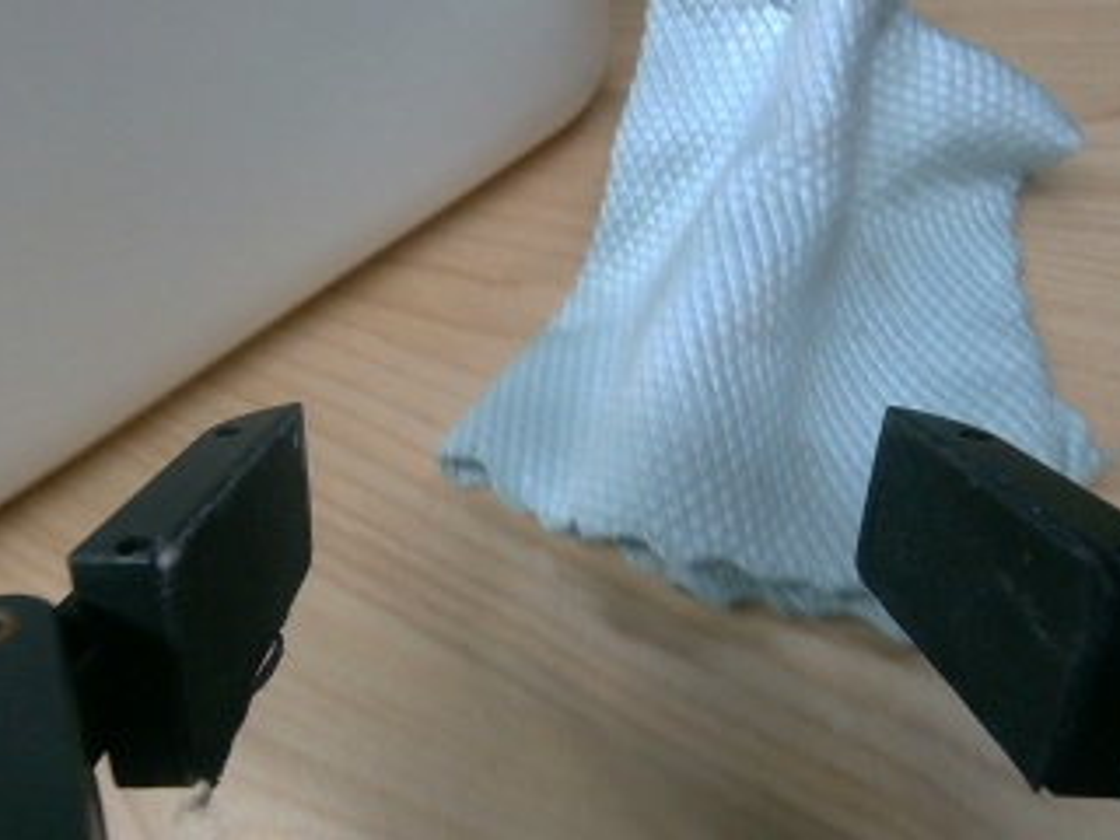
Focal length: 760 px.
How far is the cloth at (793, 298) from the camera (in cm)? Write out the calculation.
Real span ≈ 10.1 cm
Edges: (602, 208), (1087, 437)
Span in the image = √((1087 - 602)² + (437 - 208)²) = 536 px
Distance = focal length · real span / span in the image = 760 · 10.1 / 536 = 14.3 cm
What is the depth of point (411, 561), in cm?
15.0
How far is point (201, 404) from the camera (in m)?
0.19
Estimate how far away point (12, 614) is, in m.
0.06
